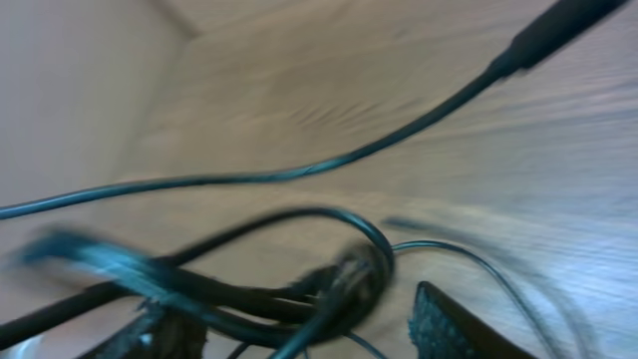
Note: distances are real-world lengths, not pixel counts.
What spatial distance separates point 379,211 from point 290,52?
1.127 feet

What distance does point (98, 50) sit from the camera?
68.3 centimetres

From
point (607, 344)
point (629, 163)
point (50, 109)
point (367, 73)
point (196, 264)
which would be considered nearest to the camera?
point (607, 344)

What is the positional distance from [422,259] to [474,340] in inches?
9.40

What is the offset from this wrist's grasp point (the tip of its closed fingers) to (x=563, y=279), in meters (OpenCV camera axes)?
(0.177, 0.038, 0.134)

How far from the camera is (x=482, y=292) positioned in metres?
0.252

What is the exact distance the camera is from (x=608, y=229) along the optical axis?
226 millimetres

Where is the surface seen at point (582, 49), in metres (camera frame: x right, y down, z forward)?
(0.239, -0.115, 0.287)

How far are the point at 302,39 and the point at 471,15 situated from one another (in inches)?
10.49

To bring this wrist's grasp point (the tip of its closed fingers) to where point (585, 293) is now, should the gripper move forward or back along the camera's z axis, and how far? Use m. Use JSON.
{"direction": "forward", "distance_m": 0.124}

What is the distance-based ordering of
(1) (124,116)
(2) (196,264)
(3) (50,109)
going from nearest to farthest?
(2) (196,264) < (3) (50,109) < (1) (124,116)

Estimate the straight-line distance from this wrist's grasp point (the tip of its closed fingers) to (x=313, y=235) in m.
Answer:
0.270

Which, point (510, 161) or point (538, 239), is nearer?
point (538, 239)

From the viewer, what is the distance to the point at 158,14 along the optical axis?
750mm

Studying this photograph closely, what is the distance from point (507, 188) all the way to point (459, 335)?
0.813ft

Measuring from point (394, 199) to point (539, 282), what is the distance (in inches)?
5.37

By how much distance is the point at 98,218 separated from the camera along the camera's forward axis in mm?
688

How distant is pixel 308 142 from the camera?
0.429 meters

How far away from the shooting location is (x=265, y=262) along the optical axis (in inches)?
15.10

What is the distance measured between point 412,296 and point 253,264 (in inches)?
7.70

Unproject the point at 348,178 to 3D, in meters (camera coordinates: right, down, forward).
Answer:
(0.037, 0.000, 0.369)

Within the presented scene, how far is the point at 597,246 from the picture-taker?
0.226 meters

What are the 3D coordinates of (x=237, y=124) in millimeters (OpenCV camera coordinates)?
(-131, -90, 540)

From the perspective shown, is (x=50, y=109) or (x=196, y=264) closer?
(x=196, y=264)

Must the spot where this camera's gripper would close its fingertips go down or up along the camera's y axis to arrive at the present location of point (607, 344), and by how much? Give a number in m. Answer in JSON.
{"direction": "down", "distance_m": 0.071}

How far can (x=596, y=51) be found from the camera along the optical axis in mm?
280

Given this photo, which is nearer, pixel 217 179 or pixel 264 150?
pixel 264 150
